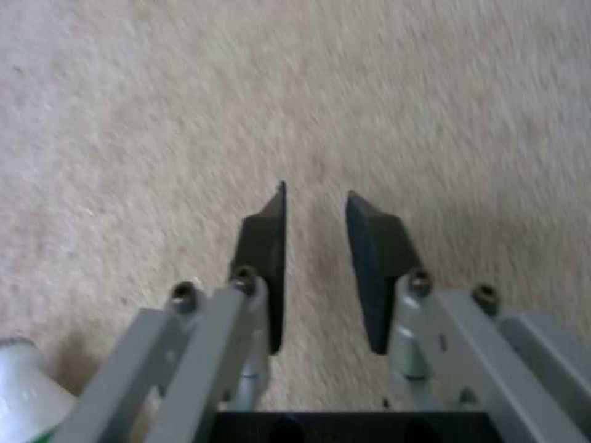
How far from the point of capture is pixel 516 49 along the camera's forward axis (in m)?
0.155

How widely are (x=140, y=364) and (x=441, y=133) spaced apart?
0.153 m

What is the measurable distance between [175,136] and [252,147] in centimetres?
6.0

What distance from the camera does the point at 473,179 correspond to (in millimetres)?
144

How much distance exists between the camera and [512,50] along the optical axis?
0.156m

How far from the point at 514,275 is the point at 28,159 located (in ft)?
1.101

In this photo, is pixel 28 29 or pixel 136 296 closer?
pixel 136 296

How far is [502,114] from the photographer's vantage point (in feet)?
0.487

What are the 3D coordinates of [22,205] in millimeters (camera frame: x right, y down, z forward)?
(-208, -10, 226)

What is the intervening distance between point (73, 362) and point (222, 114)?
14.3 cm

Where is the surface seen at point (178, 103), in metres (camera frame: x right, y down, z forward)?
(-0.082, -0.063, 0.210)

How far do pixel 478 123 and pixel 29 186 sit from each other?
31.1cm

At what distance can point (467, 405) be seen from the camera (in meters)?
0.063

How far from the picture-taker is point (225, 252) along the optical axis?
0.166 meters

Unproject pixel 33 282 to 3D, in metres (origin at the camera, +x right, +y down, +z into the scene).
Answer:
(-0.177, 0.031, 0.200)

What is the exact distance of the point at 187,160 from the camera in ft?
0.634

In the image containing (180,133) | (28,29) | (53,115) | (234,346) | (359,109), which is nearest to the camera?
(234,346)

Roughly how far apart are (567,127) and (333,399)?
0.146 metres

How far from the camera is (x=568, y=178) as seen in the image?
0.134m

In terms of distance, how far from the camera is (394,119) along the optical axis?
0.535 ft

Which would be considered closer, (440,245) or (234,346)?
(234,346)

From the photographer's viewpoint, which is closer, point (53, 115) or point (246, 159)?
point (246, 159)

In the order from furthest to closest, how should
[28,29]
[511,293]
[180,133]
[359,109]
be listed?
[28,29] > [180,133] > [359,109] > [511,293]
